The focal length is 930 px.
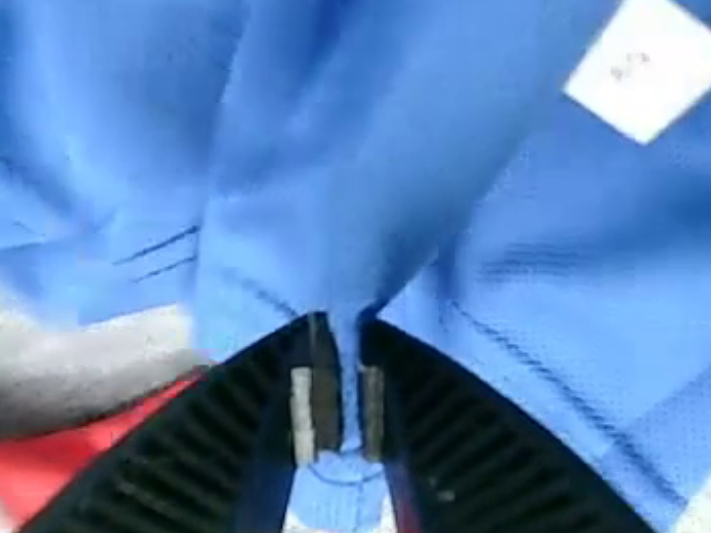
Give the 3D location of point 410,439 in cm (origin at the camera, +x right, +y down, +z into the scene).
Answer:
(0.6, 2.0, 10.8)

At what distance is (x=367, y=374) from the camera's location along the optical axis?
124 mm

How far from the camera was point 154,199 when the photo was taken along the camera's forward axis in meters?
0.159

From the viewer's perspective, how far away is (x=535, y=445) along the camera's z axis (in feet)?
0.337

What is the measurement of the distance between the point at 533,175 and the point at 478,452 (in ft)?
0.225

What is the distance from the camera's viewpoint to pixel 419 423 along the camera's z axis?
0.110 meters

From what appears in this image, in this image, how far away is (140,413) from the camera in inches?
7.95

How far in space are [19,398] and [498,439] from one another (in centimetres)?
12.9

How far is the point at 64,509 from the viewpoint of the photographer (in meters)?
0.094

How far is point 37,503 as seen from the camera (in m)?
0.198

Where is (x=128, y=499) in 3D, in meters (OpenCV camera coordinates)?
(-0.023, 0.023, 0.096)

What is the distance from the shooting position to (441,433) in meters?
0.107

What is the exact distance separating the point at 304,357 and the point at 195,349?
7.7 centimetres

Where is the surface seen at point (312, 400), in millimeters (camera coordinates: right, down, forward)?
(-5, 17, 119)

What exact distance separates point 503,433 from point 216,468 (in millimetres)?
32

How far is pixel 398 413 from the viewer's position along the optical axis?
0.372ft
